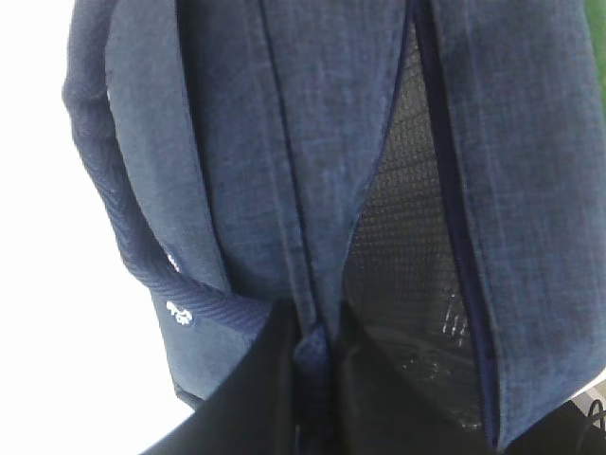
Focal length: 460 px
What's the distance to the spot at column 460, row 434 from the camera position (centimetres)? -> 6.5cm or so.
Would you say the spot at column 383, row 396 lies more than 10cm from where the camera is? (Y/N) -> N
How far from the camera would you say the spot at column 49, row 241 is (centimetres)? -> 29.7cm or so.
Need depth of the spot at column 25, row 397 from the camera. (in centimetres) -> 29.7cm or so.
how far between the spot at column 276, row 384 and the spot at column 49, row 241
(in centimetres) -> roughly 26.7cm
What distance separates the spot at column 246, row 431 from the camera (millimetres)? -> Roughly 66mm from the viewpoint.
